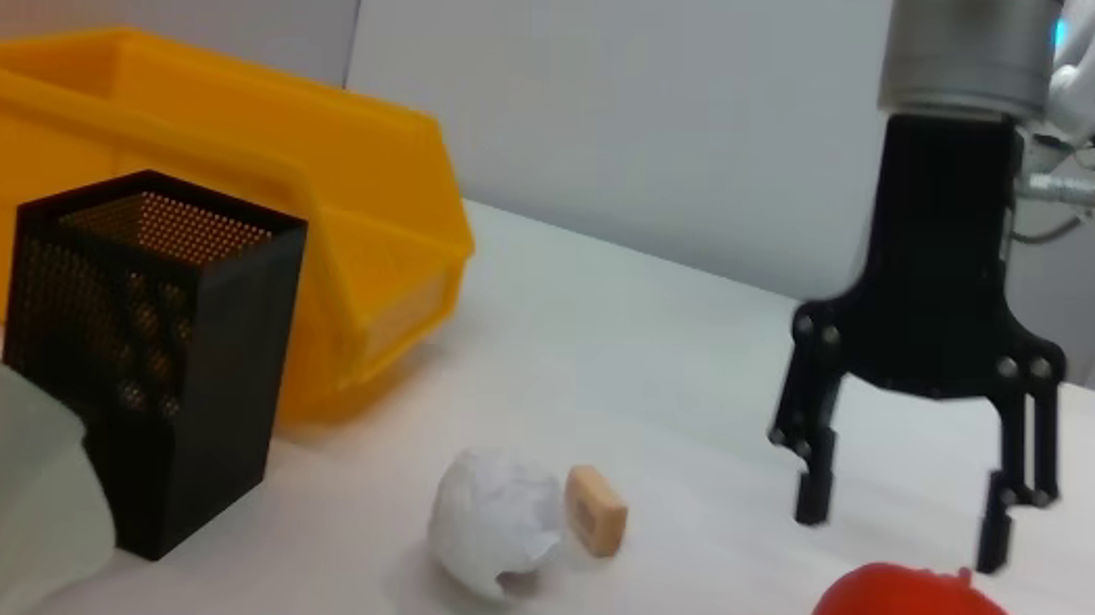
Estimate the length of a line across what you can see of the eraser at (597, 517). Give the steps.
Physical size ≈ 3.3 cm
Edge pixels: (597, 472), (597, 557)
Apparent size = 557 - 472 = 85 px
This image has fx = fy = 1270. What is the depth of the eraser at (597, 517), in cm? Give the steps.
Depth = focal length · physical size / apparent size = 1270 · 3.3 / 85 = 49.3 cm
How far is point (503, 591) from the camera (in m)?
0.466
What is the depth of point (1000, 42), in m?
0.397
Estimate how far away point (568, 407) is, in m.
0.633
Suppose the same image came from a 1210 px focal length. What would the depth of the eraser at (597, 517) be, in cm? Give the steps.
Depth = focal length · physical size / apparent size = 1210 · 3.3 / 85 = 47.0 cm
